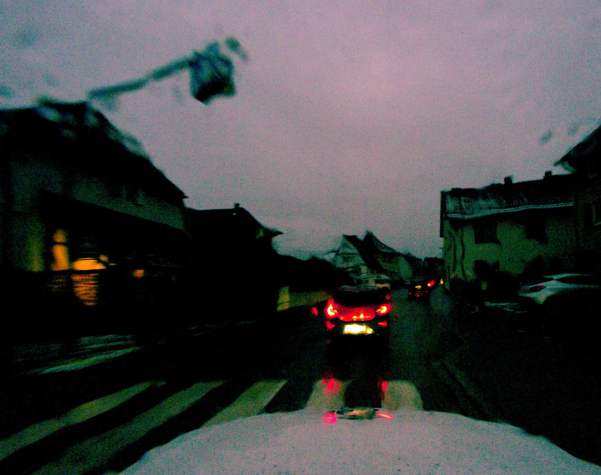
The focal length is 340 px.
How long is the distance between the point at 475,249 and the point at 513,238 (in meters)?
2.64

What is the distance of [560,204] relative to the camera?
69.4ft

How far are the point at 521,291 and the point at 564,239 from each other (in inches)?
553

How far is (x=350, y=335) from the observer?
749 centimetres

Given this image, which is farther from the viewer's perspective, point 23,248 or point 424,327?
point 23,248

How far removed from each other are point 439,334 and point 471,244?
1696cm

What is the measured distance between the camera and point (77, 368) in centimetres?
694

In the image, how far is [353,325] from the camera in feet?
24.6

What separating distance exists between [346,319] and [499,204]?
21386mm

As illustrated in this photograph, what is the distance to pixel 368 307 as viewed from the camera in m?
7.59

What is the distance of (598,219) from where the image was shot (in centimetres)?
1502

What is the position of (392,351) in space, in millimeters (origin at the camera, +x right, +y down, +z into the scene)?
(2056, 2474, 7057)

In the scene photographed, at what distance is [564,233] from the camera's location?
20.9 m

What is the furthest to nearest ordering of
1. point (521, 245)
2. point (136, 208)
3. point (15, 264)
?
1. point (521, 245)
2. point (136, 208)
3. point (15, 264)

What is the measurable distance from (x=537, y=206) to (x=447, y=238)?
712 cm

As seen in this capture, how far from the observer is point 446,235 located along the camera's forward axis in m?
28.6

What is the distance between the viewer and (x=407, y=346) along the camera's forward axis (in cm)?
744

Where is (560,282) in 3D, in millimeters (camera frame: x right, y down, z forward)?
(8680, 1424, 10070)

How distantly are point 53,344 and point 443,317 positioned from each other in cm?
1290

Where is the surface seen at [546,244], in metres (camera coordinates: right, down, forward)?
(17.00, 0.37, 21.25)

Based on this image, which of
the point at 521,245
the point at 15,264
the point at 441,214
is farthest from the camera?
the point at 441,214
